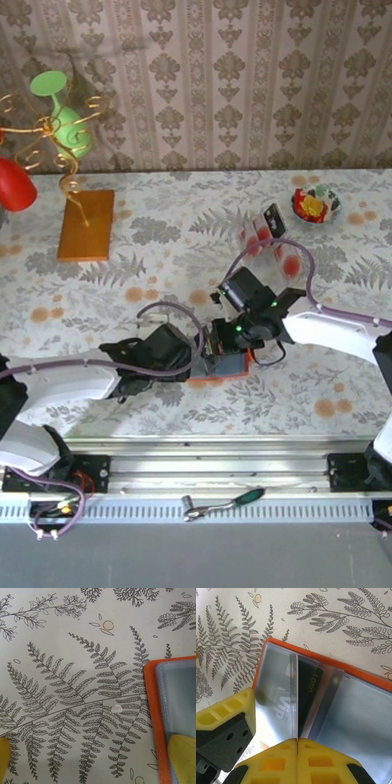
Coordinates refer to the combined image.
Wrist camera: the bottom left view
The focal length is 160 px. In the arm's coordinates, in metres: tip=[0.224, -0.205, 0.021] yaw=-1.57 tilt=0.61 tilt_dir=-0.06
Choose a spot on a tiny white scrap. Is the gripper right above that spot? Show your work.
Tiny white scrap: pixel (117, 708)
Going straight down, the gripper lands at: (88, 741)
Error right in the picture ≈ 0.020 m
Error up in the picture ≈ 0.021 m
Picture right, in the arm's axes = (cos(yaw), sin(yaw)) = (cos(-1.57), sin(-1.57)) = (0.001, -1.000)
Picture up, in the arm's axes = (-sin(yaw), cos(yaw)) = (1.000, 0.001)
Move = error right × picture right + error up × picture up = 0.020 × (0.001, -1.000) + 0.021 × (1.000, 0.001) = (0.021, -0.020) m
New position = tip + move = (0.224, -0.205) + (0.021, -0.020) = (0.245, -0.225) m
Length of the move = √(0.021² + (-0.020)²) = 0.029 m
Lined up (within 0.02 m)? 0.029 ≥ 0.02, so no
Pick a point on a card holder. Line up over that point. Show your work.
Card holder: pixel (182, 706)
Going straight down, the gripper lands at: (88, 741)
Error right in the picture ≈ 0.058 m
Error up in the picture ≈ 0.021 m
Picture right, in the arm's axes = (cos(yaw), sin(yaw)) = (cos(-1.57), sin(-1.57)) = (0.001, -1.000)
Picture up, in the arm's axes = (-sin(yaw), cos(yaw)) = (1.000, 0.001)
Move = error right × picture right + error up × picture up = 0.058 × (0.001, -1.000) + 0.021 × (1.000, 0.001) = (0.021, -0.058) m
New position = tip + move = (0.224, -0.205) + (0.021, -0.058) = (0.245, -0.263) m
Length of the move = √(0.021² + (-0.058)²) = 0.062 m
Already lined up (within 0.02 m)? 0.062 ≥ 0.02, so no
